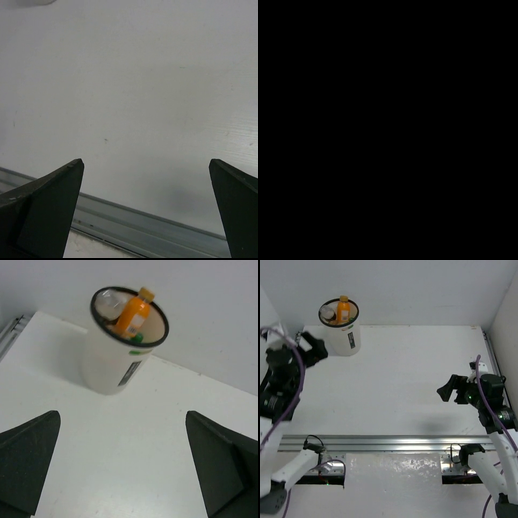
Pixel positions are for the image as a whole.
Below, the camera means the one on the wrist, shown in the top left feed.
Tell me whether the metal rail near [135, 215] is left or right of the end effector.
Left.
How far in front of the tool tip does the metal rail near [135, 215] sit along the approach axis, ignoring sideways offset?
60 mm.
